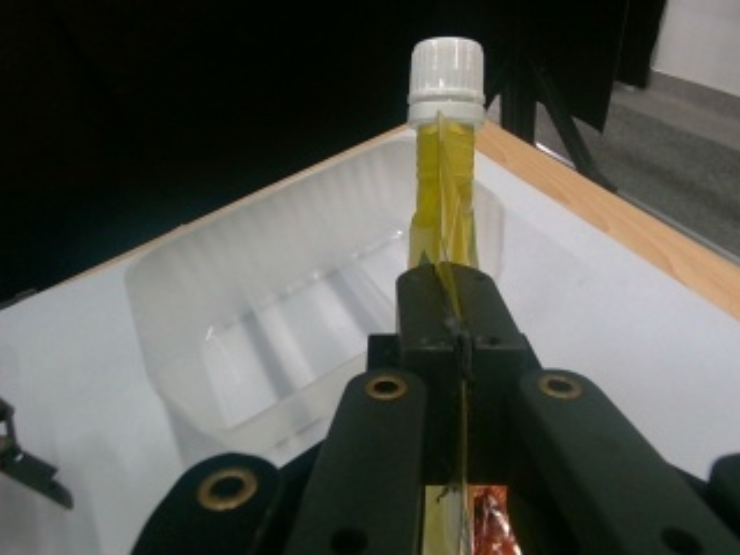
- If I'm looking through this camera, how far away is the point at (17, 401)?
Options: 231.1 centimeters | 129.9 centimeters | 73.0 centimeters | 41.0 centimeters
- 41.0 centimeters
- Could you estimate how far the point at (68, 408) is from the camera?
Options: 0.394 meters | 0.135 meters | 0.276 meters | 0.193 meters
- 0.394 meters
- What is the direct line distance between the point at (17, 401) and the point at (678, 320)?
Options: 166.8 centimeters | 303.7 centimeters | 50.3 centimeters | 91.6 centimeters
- 50.3 centimeters
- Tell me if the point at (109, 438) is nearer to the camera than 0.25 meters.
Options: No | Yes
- No
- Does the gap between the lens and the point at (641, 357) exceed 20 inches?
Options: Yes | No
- No
